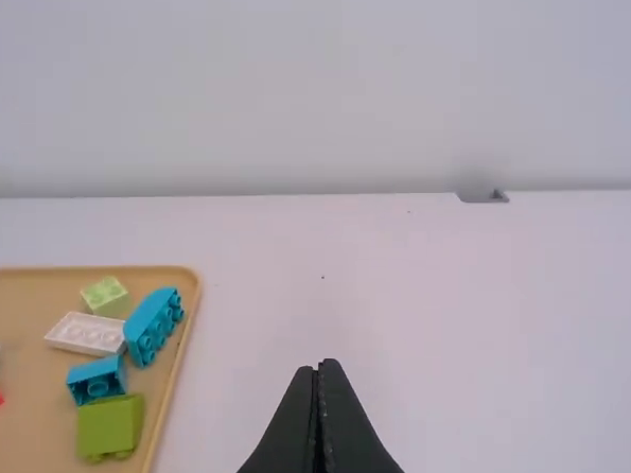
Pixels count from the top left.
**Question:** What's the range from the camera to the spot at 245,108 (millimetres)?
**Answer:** 531 millimetres

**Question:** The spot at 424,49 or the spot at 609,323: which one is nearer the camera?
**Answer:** The spot at 609,323

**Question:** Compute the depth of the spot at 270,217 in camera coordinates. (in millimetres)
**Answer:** 517 millimetres

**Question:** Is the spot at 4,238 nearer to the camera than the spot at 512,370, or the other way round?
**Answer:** The spot at 512,370

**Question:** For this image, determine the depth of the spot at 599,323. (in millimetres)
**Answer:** 367 millimetres

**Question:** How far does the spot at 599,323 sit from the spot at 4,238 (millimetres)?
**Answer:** 630 millimetres

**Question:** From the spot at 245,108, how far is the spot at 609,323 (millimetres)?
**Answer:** 459 millimetres

